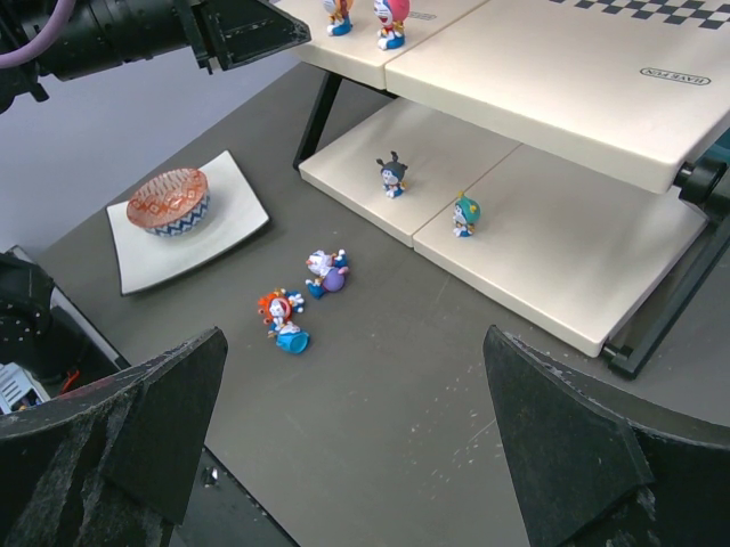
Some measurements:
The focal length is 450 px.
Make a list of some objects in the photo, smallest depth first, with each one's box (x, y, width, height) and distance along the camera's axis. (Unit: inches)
small cartoon figurine: [453, 191, 28, 46]; 18.7 in
small cartoon figurine: [258, 288, 51, 66]; 19.6 in
small cartoon figurine: [306, 250, 43, 50]; 20.1 in
small cartoon figurine: [376, 152, 32, 46]; 21.3 in
white square plate: [107, 152, 162, 143]; 24.0 in
orange patterned bowl: [127, 169, 83, 68]; 25.5 in

